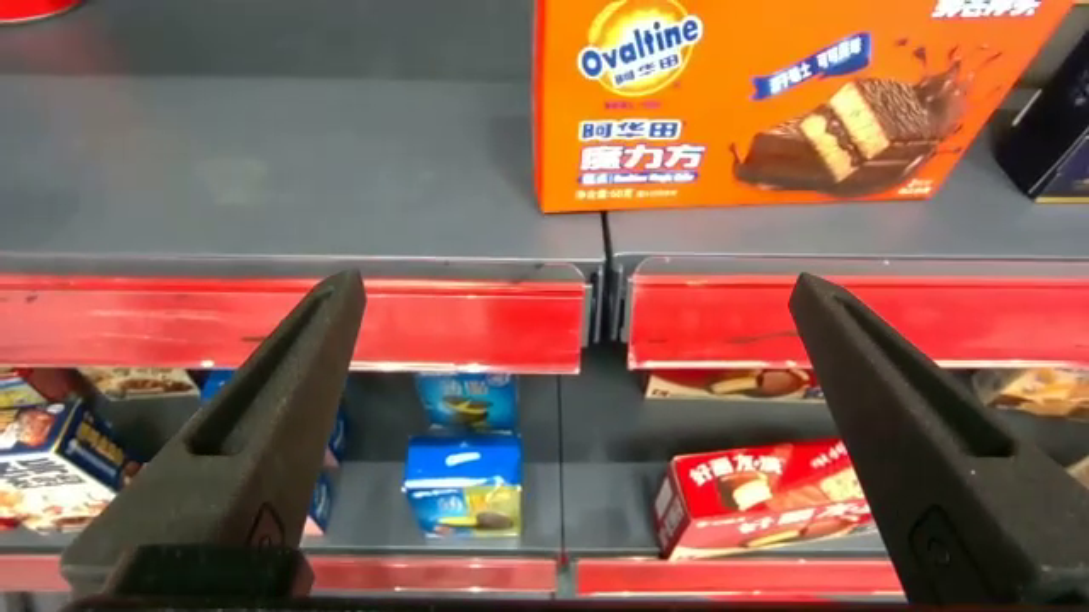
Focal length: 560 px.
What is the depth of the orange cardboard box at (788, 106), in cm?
21.4
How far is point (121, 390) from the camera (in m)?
0.610
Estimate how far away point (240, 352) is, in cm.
23.3
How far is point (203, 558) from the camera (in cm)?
6.0
